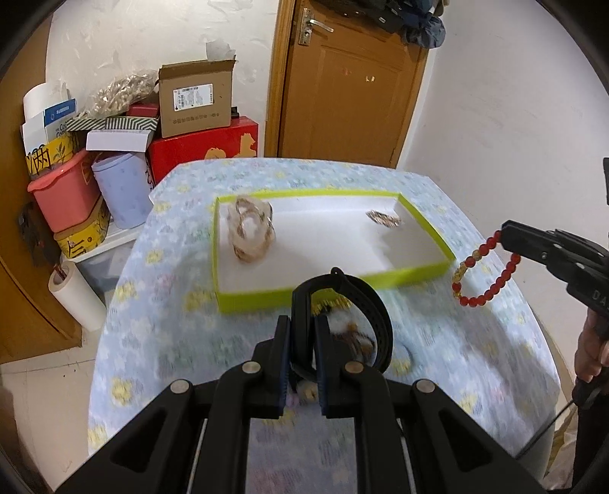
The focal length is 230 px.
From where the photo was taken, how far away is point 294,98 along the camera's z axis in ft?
2.654

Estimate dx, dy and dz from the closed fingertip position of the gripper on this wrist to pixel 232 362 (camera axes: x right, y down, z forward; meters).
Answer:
(-0.055, 0.048, 0.041)

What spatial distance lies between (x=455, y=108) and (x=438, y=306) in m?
1.360

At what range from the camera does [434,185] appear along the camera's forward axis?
48.1cm

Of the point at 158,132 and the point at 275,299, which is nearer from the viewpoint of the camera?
the point at 275,299

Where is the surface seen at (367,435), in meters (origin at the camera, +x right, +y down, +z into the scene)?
(0.018, 0.047, 0.048)

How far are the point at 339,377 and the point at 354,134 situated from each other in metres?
1.255

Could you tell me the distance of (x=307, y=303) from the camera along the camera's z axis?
4.80 inches

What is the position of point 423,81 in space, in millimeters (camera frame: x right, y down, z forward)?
(735, -1079, 953)

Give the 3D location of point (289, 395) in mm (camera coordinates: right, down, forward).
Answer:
(-8, 101, 156)

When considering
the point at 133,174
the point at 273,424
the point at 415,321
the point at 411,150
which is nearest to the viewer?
the point at 273,424

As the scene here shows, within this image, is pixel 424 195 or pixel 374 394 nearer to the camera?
pixel 374 394

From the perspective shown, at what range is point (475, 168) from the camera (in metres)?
0.959

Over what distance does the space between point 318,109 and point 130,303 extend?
3.420 ft

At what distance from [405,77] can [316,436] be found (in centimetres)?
150.1

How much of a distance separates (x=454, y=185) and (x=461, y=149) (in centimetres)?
22.9

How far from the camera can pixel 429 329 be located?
0.696 ft

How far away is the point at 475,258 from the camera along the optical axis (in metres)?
0.166

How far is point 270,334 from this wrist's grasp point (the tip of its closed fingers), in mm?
74

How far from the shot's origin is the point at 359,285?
129mm

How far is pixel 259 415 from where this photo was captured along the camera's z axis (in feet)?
0.213

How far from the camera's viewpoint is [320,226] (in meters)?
0.301

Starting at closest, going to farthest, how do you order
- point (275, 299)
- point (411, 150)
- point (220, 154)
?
1. point (275, 299)
2. point (220, 154)
3. point (411, 150)

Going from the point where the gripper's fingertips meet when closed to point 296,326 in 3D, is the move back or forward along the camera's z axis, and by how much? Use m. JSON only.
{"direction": "back", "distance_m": 0.019}

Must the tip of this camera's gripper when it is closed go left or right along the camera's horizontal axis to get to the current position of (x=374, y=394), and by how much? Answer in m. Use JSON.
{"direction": "right", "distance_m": 0.024}

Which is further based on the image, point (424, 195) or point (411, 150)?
point (411, 150)

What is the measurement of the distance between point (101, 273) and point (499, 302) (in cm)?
109.2
